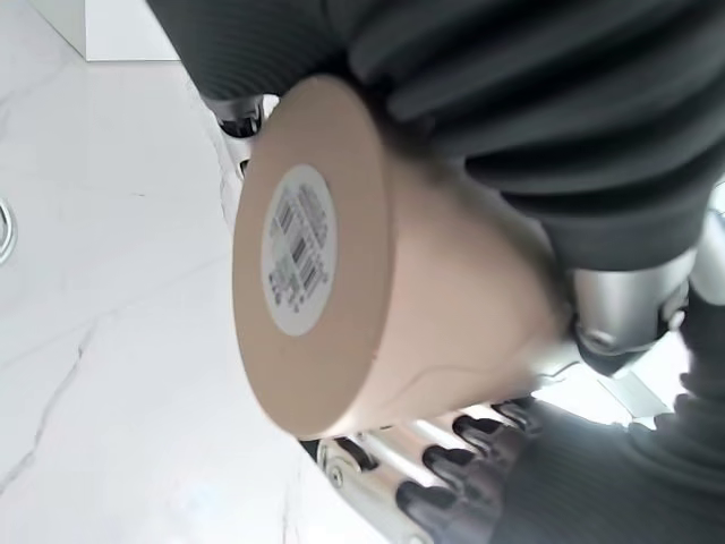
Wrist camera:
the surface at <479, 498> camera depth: 10.4 centimetres
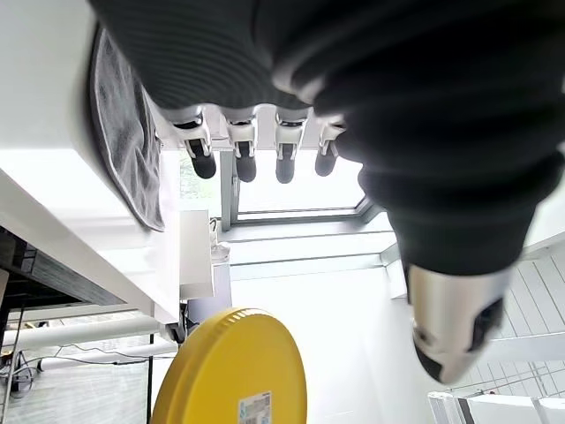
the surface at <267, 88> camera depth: 8.3 centimetres
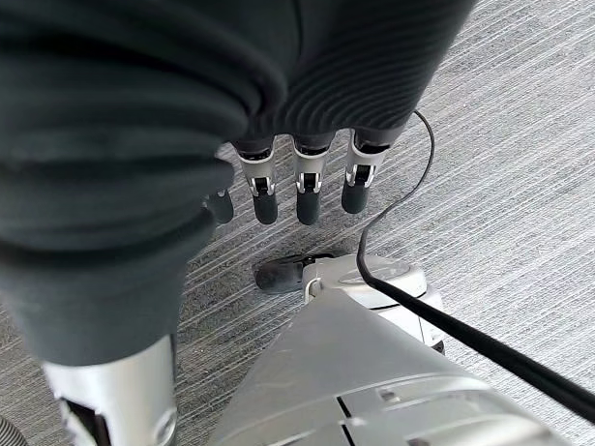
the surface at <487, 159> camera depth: 59.5 centimetres
